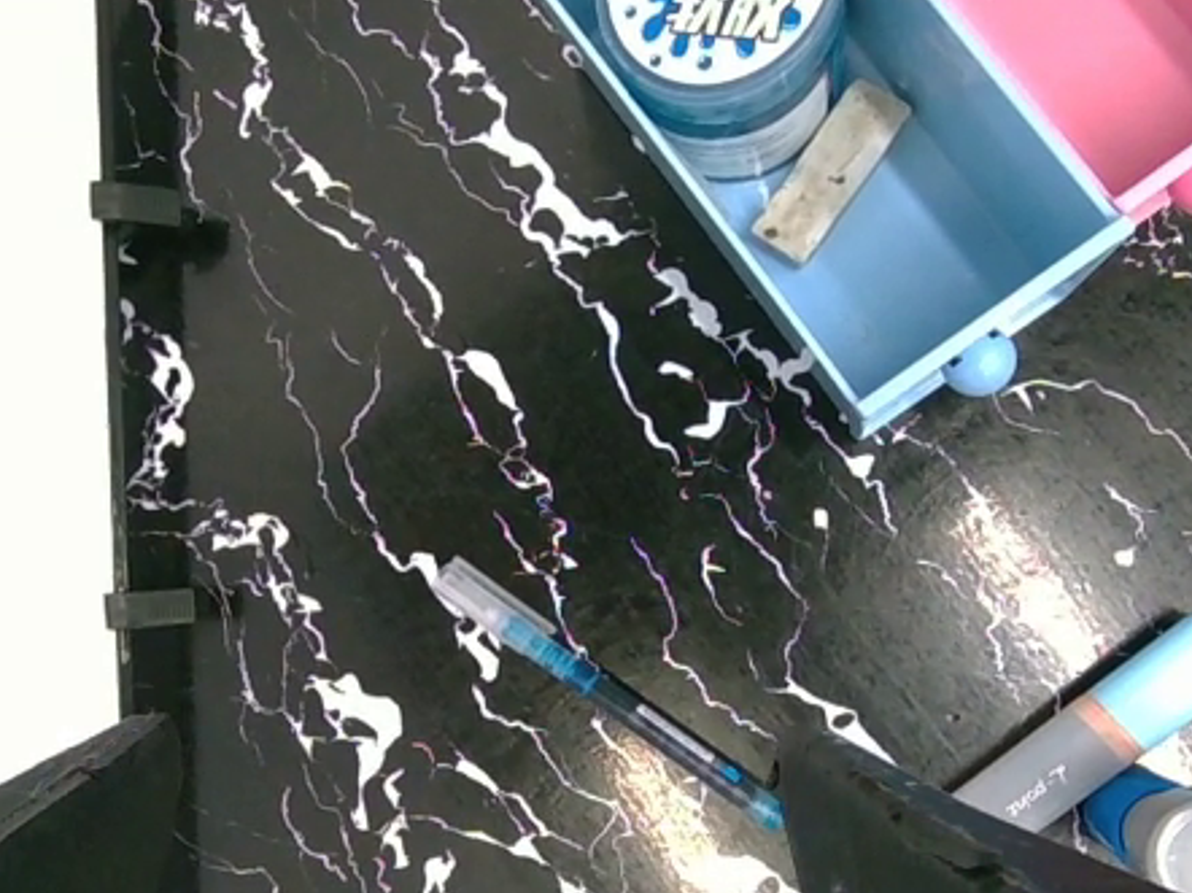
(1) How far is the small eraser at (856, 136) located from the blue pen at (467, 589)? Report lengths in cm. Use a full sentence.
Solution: As the crow flies, the small eraser at (856, 136) to the blue pen at (467, 589) is 19 cm.
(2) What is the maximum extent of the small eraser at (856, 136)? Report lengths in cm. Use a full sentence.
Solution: The length of the small eraser at (856, 136) is about 5 cm.
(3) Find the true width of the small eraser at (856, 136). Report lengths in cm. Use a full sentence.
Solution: A grasp on the small eraser at (856, 136) requires a jaw opening of about 2 cm.
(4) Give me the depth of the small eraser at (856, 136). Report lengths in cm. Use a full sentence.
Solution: The small eraser at (856, 136) sits 32 cm from the camera.
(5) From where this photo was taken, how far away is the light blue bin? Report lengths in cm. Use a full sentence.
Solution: The distance from the camera to the light blue bin is 32 cm.
